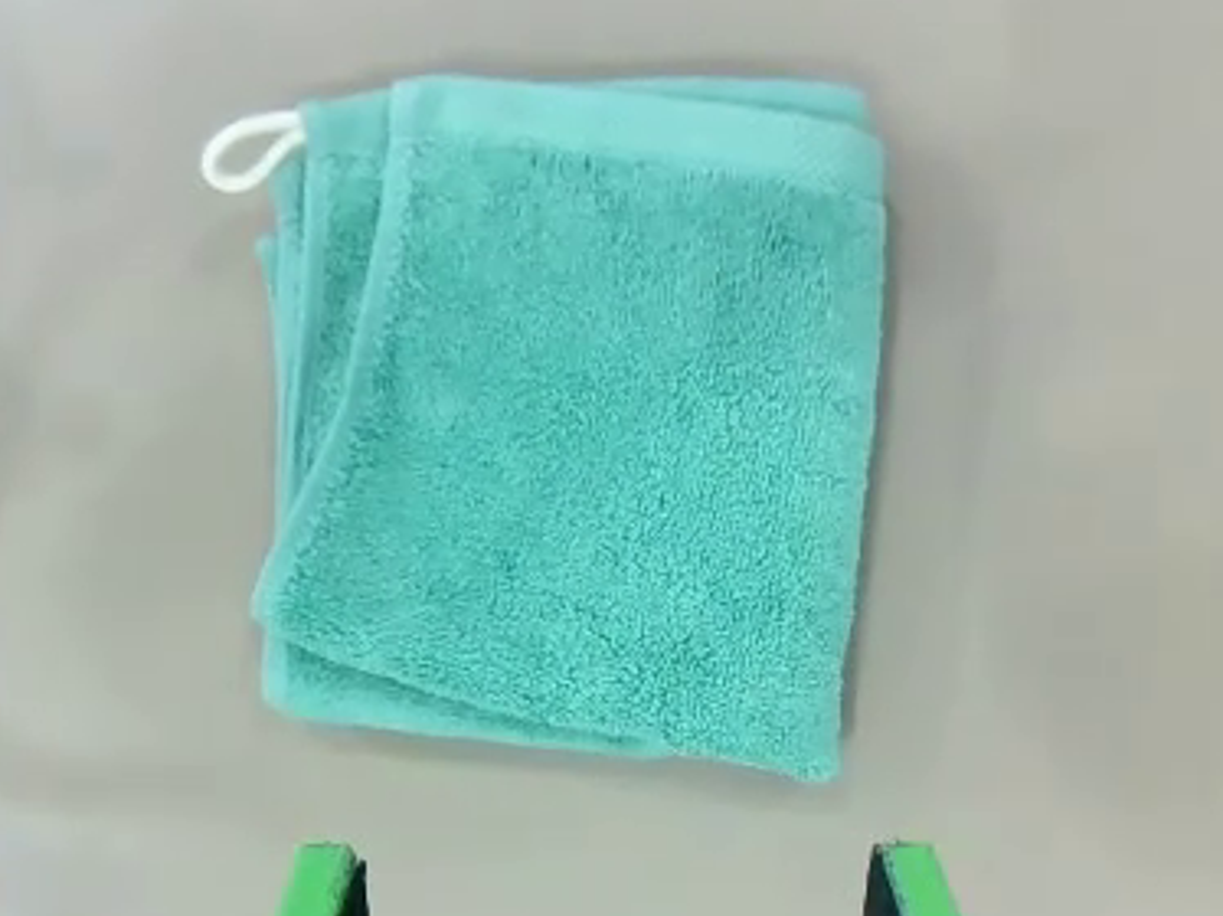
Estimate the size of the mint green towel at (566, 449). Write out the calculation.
Physical size ≈ 18.8 cm
Endpoints: (554, 743), (581, 86)
Size in pixels = sqrt((581 - 554)^2 + (743 - 86)^2) = 658 px
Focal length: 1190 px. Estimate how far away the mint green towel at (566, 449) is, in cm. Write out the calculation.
Distance = focal length * physical size / size in pixels = 1190 * 18.8 / 658 = 34.0 cm
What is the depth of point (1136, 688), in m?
0.307
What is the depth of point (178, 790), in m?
0.397
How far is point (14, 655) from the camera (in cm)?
40.9
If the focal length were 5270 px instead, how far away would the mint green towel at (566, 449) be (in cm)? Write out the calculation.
Distance = focal length * physical size / size in pixels = 5270 * 18.8 / 658 = 150.6 cm
